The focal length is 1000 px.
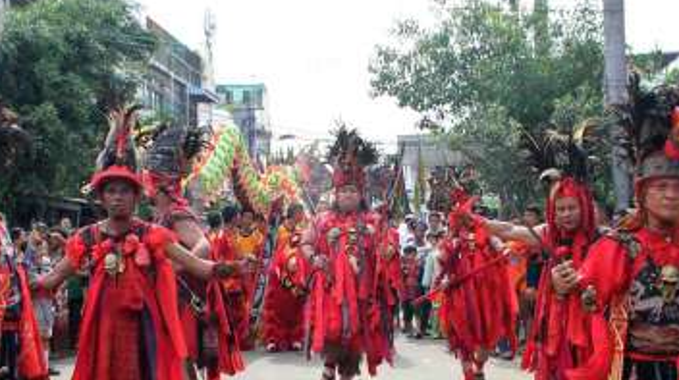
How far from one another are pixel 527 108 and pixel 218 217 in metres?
13.4

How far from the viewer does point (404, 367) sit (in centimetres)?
1235

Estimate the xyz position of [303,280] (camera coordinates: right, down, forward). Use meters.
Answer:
(-0.36, 0.92, 10.17)

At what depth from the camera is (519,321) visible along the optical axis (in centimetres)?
1286

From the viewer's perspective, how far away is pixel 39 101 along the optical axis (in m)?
20.3

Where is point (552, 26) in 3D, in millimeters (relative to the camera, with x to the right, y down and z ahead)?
(5462, -4212, 26751)

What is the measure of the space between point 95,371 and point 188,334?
2228 millimetres

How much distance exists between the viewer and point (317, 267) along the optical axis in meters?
9.61

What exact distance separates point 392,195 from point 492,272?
2138 mm

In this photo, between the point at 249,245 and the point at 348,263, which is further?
the point at 249,245

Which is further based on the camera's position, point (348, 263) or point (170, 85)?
point (170, 85)

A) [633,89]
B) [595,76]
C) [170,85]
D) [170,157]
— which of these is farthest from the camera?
[170,85]

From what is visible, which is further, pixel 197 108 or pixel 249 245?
pixel 197 108

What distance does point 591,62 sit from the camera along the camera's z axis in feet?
86.9

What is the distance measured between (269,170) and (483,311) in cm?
1107

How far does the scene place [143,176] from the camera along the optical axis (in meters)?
7.12

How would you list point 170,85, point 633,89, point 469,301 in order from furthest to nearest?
point 170,85
point 469,301
point 633,89

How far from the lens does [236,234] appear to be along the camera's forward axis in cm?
1522

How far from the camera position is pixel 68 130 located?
20.2 metres

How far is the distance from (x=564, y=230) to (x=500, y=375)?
4948 millimetres

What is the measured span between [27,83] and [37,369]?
16577 millimetres

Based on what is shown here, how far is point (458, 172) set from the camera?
10.8 m

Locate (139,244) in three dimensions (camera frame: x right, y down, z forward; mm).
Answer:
(-1226, 331, 6067)
